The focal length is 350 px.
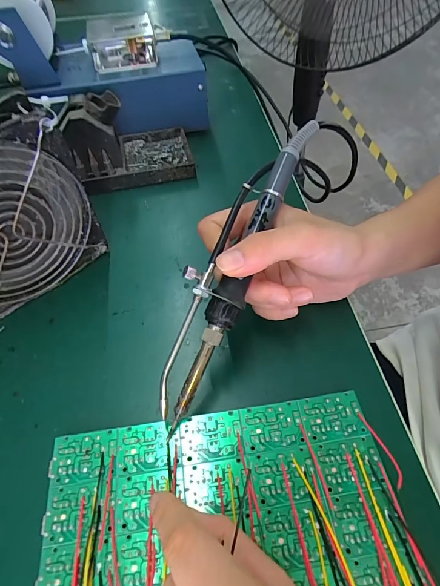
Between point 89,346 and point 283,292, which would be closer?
point 283,292

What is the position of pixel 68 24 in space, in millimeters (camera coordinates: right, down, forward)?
(-284, -503, 655)

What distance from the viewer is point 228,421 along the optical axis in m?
0.201

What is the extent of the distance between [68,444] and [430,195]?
0.326 metres

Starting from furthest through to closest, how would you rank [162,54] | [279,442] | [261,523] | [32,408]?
[162,54] > [32,408] > [279,442] > [261,523]

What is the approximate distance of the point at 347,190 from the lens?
150.2 cm

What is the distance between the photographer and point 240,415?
20.3cm

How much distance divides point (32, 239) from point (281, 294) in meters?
0.174

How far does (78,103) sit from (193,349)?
0.256 meters

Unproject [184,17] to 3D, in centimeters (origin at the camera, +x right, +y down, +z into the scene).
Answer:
(-6.9, -53.6, 68.2)

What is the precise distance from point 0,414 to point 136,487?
10.5 centimetres

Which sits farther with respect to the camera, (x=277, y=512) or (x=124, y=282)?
(x=124, y=282)

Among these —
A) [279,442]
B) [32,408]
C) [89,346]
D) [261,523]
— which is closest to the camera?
[261,523]

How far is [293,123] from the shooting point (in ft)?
2.599

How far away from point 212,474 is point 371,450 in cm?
8.7

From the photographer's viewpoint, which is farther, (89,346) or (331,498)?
(89,346)

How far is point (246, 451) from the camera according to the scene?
191mm

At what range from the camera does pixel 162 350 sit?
24.4 centimetres

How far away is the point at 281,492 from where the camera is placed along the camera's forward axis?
0.589ft

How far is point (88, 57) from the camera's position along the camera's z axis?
36.0 cm

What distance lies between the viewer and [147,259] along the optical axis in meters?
0.293

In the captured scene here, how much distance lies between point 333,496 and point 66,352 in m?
0.188

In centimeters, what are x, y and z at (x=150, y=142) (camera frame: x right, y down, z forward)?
(-7.8, -16.8, 39.0)
